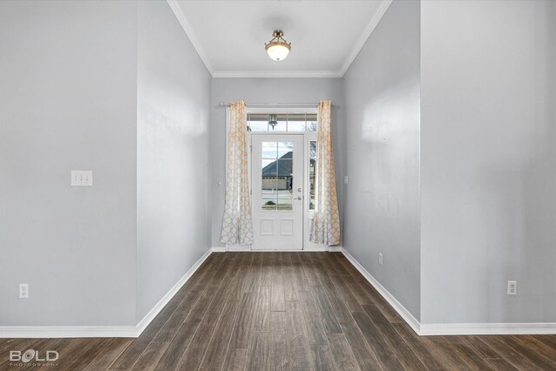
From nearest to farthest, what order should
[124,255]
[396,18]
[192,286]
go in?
[124,255] < [396,18] < [192,286]

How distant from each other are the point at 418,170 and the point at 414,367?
4.56 ft

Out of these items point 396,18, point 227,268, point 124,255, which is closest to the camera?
point 124,255

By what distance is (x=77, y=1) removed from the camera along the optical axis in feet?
7.50

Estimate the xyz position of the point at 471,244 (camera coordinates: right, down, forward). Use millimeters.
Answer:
(1524, 462, 2375)

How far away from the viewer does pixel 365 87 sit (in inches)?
149

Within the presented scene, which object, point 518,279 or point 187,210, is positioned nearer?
point 518,279

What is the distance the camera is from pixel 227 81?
16.6ft

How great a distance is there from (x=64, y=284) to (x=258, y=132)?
11.6ft

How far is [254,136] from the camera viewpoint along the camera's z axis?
5150mm

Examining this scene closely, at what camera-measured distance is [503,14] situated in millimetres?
2379

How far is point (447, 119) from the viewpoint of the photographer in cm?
236

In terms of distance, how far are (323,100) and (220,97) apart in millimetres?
1718

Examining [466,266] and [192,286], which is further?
[192,286]

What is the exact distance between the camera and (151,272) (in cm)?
261

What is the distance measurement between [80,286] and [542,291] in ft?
11.9

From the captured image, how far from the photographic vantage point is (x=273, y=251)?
5096mm

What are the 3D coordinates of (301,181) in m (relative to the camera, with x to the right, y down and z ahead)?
(0.41, -0.07, 5.14)

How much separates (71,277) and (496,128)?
3.48m

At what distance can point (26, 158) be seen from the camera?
2.29 metres

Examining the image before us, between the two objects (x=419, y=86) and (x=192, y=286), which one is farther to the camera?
(x=192, y=286)

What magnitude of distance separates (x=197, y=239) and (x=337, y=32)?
10.7 ft

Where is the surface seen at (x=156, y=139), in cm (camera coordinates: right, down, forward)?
(-109, -41, 271)
